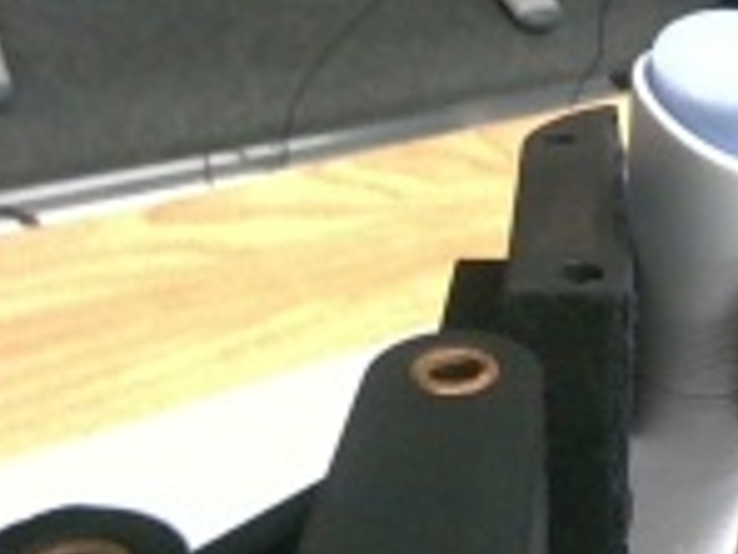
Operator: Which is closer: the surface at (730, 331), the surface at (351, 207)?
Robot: the surface at (730, 331)
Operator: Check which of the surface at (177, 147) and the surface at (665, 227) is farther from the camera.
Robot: the surface at (177, 147)
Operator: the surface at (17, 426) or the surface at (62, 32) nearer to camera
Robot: the surface at (17, 426)
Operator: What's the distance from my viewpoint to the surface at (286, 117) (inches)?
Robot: roughly 53.5 inches
